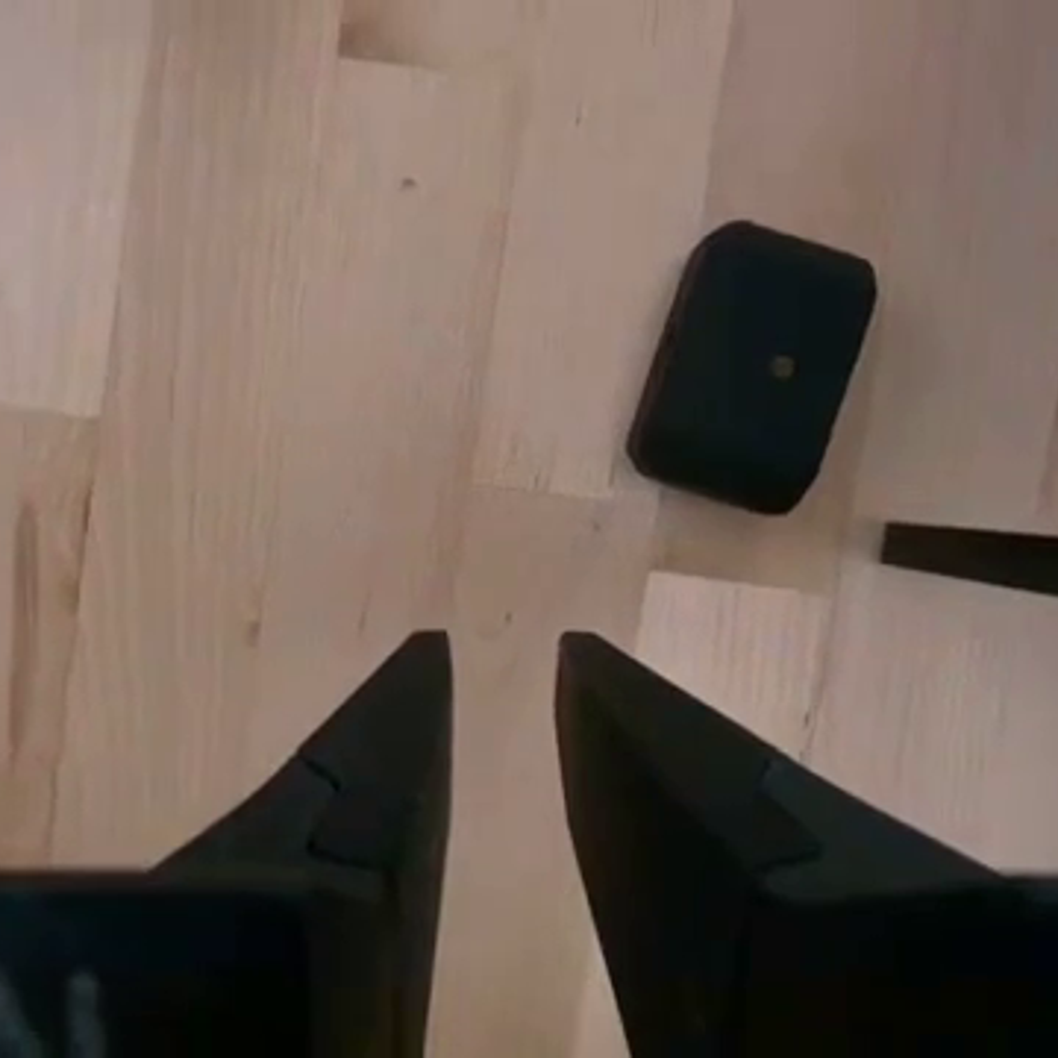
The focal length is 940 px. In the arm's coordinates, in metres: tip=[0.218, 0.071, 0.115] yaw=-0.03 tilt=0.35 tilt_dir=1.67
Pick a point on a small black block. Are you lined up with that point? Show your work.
Small black block: pixel (747, 365)
Where the gripper would land: (485, 597)
Offset right in the image: about 0.058 m
Offset up in the image: about 0.055 m
Image right, in the arm's axes = (cos(yaw), sin(yaw)) = (cos(-0.03), sin(-0.03)) = (1.000, -0.030)
Image up, in the arm's axes = (-sin(yaw), cos(yaw)) = (0.030, 1.000)
Move = offset right * image right + offset up * image up = 0.058 * (1.000, -0.030) + 0.055 * (0.030, 1.000) = (0.060, 0.053) m
Target = tip + move = (0.218, 0.071) + (0.060, 0.053) = (0.278, 0.124) m
Distance to move = sqrt(0.060^2 + 0.053^2) = 0.080 m
Lined up (within 0.02 m)? 0.080 >= 0.02, so no
